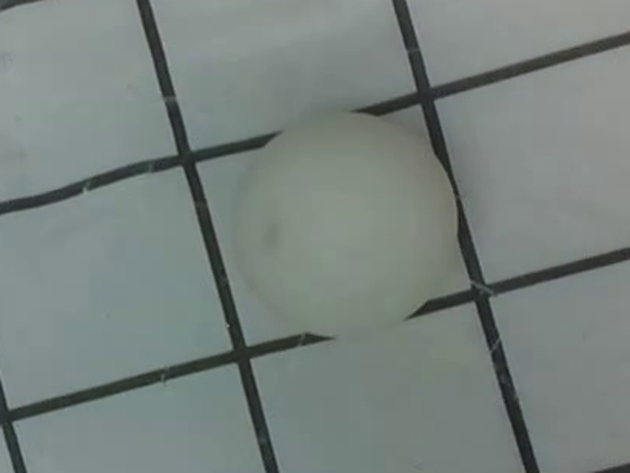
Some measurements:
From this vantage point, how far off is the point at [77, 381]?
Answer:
About 26.6 cm
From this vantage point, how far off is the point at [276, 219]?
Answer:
About 24.1 cm
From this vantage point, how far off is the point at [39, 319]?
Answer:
About 26.7 cm
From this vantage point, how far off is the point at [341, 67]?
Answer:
About 27.9 cm
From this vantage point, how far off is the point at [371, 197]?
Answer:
About 24.0 cm
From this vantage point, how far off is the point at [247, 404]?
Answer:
About 26.7 cm
